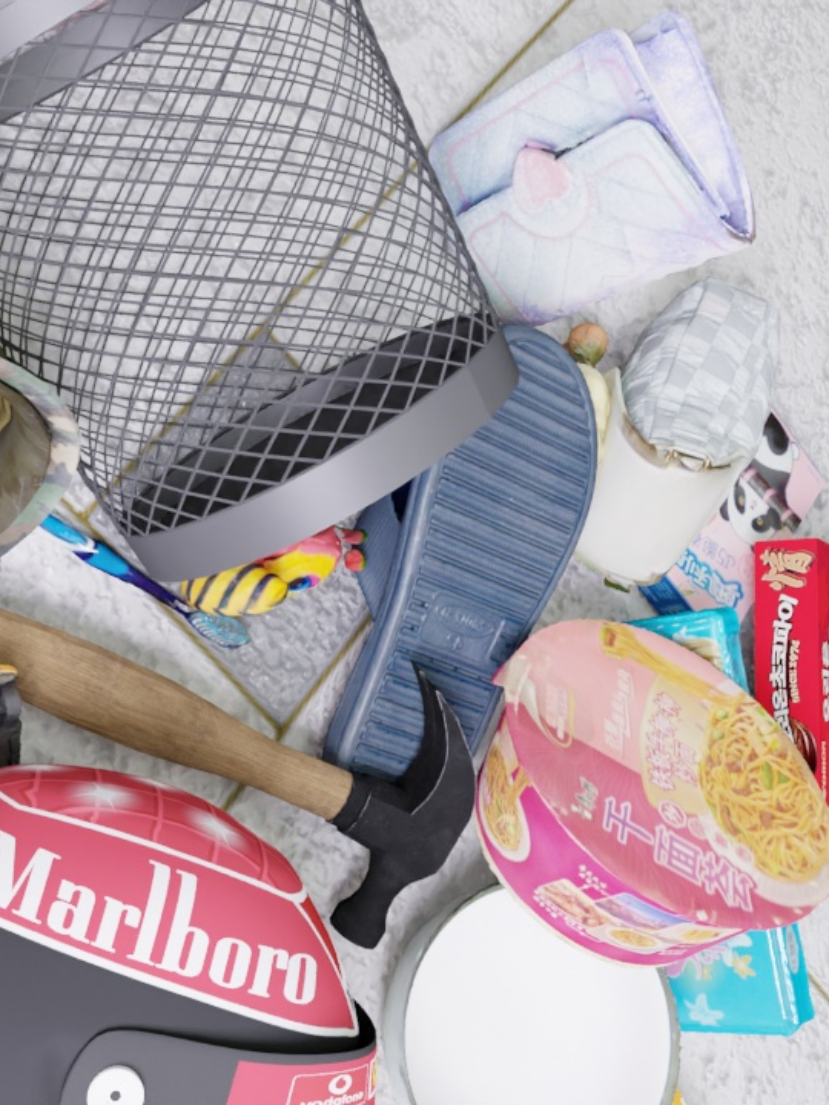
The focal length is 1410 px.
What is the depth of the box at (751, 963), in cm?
80.7
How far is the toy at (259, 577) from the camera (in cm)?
66.8
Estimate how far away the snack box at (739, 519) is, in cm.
86.7
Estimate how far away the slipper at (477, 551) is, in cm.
72.9
